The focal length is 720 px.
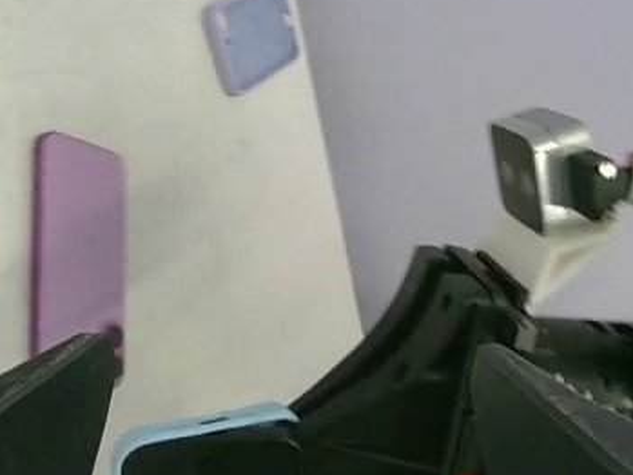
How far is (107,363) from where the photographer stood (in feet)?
0.498

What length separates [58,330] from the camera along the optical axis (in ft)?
1.282

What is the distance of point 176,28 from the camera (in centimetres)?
54.0

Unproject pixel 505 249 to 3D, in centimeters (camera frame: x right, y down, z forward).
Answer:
(7.4, 0.5, 28.1)

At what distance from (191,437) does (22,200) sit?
194mm

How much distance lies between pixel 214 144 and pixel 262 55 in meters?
0.121

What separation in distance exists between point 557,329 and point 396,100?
560 mm

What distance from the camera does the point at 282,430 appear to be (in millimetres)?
270

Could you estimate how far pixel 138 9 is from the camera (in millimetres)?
499

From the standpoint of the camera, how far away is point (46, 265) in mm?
388

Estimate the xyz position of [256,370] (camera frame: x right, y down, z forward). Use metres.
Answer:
(-0.051, 0.114, 0.607)

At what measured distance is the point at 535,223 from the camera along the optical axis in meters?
0.267

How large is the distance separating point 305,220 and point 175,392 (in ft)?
0.912

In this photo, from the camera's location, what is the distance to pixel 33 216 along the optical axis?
0.391 metres

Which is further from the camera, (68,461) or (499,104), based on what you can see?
(499,104)

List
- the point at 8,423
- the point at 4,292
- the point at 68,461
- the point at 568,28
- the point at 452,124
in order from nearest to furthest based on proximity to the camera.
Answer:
the point at 8,423 → the point at 68,461 → the point at 4,292 → the point at 568,28 → the point at 452,124

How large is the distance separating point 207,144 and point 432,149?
323 millimetres

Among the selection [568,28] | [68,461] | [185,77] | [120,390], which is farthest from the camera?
[568,28]

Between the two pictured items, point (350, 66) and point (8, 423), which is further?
point (350, 66)

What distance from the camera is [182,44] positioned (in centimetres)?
54.6

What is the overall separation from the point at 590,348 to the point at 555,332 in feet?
0.053

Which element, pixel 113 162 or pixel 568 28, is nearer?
pixel 113 162

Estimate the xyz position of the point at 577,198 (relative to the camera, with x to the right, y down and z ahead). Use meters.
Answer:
(0.095, -0.014, 0.260)
